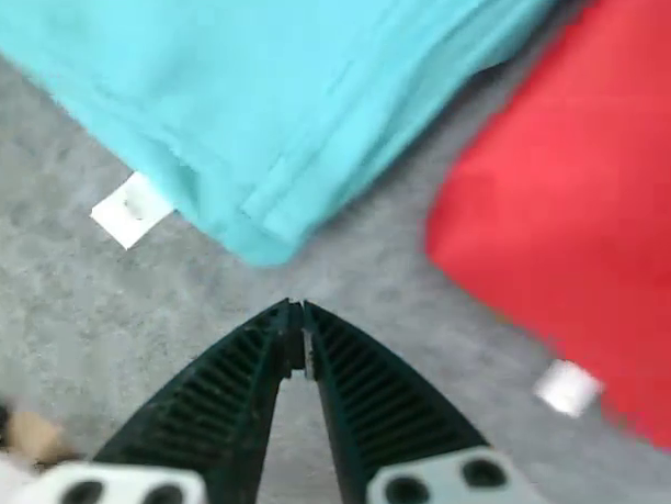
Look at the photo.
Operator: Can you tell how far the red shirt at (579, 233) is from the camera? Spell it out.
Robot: Fourteen centimetres
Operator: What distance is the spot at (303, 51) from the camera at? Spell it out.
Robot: Thirteen centimetres
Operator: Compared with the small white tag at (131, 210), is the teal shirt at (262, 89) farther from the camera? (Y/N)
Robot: N
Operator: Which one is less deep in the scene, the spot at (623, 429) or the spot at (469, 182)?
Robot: The spot at (469, 182)
